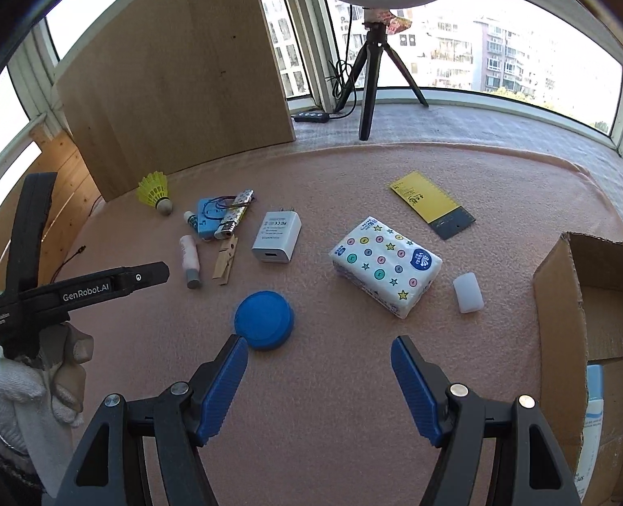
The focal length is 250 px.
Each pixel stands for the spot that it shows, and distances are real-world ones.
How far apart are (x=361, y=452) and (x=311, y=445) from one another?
3.6cm

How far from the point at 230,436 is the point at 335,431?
83 mm

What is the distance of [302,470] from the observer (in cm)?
12.5

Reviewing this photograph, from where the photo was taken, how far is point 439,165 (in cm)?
27.3

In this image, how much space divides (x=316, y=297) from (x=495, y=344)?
0.153 meters

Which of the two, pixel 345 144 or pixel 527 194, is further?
pixel 345 144

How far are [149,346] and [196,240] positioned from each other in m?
0.138

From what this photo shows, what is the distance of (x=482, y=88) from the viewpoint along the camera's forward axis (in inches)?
14.75

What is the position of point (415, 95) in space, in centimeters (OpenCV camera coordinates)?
(20.1, -31.7, 39.9)

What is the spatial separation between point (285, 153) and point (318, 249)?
7.92 inches

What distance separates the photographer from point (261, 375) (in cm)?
17.6

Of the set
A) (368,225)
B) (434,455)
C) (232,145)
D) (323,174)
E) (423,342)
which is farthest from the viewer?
(232,145)

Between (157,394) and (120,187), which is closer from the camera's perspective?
(157,394)

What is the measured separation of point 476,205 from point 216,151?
41.0 centimetres

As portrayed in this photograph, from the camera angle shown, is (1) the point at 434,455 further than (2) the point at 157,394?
No

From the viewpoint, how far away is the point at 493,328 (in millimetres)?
152

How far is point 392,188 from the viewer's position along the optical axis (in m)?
0.262

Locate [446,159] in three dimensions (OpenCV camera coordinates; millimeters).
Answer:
(174, -125, 279)

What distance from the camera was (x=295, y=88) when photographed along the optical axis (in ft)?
1.443

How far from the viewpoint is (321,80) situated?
0.373m

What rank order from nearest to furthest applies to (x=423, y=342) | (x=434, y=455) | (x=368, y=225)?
(x=434, y=455)
(x=423, y=342)
(x=368, y=225)

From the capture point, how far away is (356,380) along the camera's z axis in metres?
0.159

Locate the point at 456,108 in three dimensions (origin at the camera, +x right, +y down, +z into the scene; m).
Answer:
(0.282, -0.293, 0.377)
